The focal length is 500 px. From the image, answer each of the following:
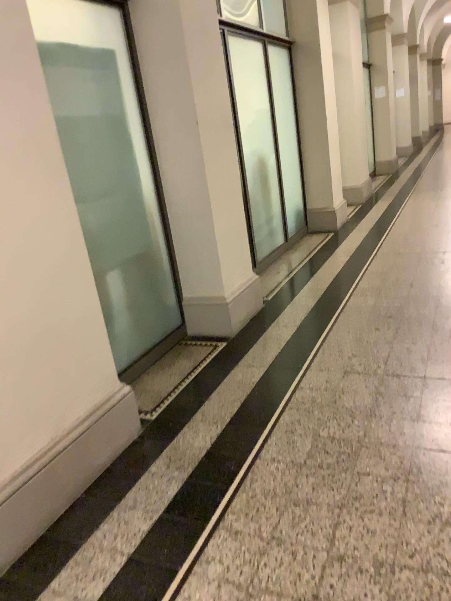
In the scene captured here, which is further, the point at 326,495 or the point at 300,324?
the point at 300,324

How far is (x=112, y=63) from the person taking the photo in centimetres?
293

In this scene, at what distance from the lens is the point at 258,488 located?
1933mm

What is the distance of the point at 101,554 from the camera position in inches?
68.3

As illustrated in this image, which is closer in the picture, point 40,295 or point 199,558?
point 199,558

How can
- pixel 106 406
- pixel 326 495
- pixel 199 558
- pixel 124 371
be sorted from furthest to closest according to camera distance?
pixel 124 371 → pixel 106 406 → pixel 326 495 → pixel 199 558

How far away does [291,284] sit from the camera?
4352mm

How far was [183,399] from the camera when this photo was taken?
2707 mm

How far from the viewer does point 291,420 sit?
235 centimetres

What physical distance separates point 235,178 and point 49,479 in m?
2.40

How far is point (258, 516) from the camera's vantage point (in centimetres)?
180

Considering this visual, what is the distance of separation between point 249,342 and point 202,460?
1.28 metres

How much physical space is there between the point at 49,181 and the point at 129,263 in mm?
1126

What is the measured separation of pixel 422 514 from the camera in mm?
1710

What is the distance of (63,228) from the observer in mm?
2049

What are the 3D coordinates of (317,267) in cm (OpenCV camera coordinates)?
(86, -24, 465)

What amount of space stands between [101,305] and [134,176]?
0.88 meters

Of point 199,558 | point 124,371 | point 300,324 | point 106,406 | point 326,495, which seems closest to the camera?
point 199,558

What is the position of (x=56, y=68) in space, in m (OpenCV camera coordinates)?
(-0.80, -1.08, 2.38)

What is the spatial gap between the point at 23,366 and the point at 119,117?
1.76m

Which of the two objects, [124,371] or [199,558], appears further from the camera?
[124,371]

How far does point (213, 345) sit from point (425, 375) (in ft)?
4.55

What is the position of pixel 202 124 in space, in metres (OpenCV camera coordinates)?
(-0.14, -1.06, 3.11)
